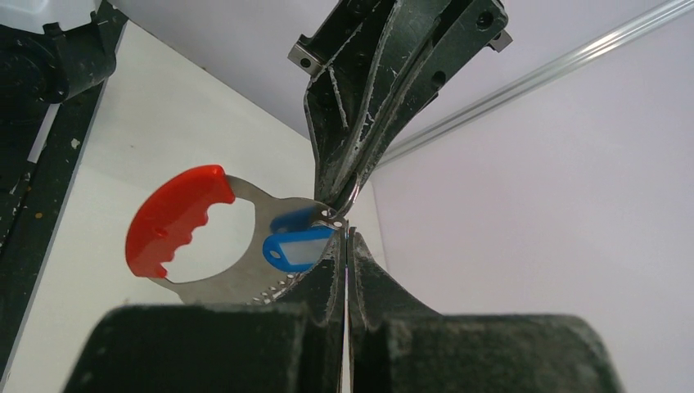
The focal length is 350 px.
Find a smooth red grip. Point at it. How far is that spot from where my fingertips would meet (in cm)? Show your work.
Where the fingertips would meet: at (346, 236), depth ≈ 14.9 cm
Smooth red grip: at (172, 213), depth ≈ 16.2 cm
Forward = object depth - fingertip depth = 16.2 - 14.9 = 1.3 cm
Right of the fingertips ≈ -8.0 cm
Down from the fingertips ≈ -0.9 cm
Straight-line distance = √(forward² + right² + down²) = √(1.3² + (-8.0)² + (-0.9)²) = 8.2 cm
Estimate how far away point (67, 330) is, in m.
0.34
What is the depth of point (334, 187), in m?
0.15
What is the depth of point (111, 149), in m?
0.45
